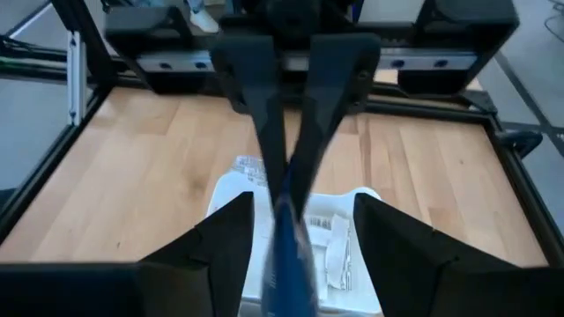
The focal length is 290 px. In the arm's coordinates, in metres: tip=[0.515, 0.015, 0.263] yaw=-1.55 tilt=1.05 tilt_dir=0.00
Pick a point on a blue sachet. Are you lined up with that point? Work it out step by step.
Blue sachet: at (286, 251)
Spot straight below the gripper: (306, 215)
Error right in the picture ≈ -0.007 m
Error up in the picture ≈ -0.015 m
Picture right, in the arm's axes = (cos(yaw), sin(yaw)) = (cos(-1.55), sin(-1.55)) = (0.021, -1.000)
Picture up, in the arm's axes = (-sin(yaw), cos(yaw)) = (1.000, 0.021)
Move = error right * picture right + error up * picture up = -0.007 * (0.021, -1.000) + (-0.015) * (1.000, 0.021) = (-0.015, 0.007) m
New position = tip + move = (0.515, 0.015) + (-0.015, 0.007) = (0.500, 0.022) m
Distance to move = sqrt((-0.015)^2 + 0.007^2) = 0.017 m
Lined up (within 0.02 m)? 0.017 < 0.02, so yes
